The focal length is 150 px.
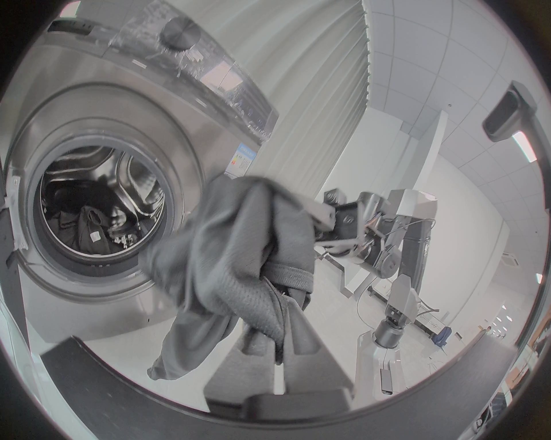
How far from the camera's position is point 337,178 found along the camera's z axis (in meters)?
2.391

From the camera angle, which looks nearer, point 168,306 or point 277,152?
point 168,306

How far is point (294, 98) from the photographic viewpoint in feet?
2.756

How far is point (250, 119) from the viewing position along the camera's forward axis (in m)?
0.279

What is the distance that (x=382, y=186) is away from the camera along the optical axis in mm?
2161

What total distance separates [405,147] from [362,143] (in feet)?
2.682

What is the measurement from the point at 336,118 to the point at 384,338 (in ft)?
6.338

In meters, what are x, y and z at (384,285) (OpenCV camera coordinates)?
(1.730, 1.055, 1.918)

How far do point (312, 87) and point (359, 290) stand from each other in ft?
7.026

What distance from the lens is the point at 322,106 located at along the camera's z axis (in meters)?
1.126

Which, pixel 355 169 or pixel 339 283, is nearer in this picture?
pixel 339 283

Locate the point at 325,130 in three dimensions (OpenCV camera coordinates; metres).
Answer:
(0.556, -0.971, 1.439)

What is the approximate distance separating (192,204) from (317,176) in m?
2.005

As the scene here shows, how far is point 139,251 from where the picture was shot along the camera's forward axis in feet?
0.989

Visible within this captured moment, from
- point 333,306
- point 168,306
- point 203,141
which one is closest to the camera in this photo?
point 203,141

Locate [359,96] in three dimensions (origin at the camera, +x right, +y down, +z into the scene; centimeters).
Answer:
(121.5, -177.4, 157.9)

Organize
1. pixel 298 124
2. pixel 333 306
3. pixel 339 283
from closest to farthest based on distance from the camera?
pixel 298 124
pixel 333 306
pixel 339 283

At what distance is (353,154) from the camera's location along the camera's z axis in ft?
7.454

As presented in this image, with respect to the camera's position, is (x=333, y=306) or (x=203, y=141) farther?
(x=333, y=306)

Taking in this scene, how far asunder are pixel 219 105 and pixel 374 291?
9.340 ft

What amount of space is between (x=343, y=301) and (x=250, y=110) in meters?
1.860

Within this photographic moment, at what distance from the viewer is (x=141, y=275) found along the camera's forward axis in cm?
29.0

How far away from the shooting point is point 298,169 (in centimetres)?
148.1
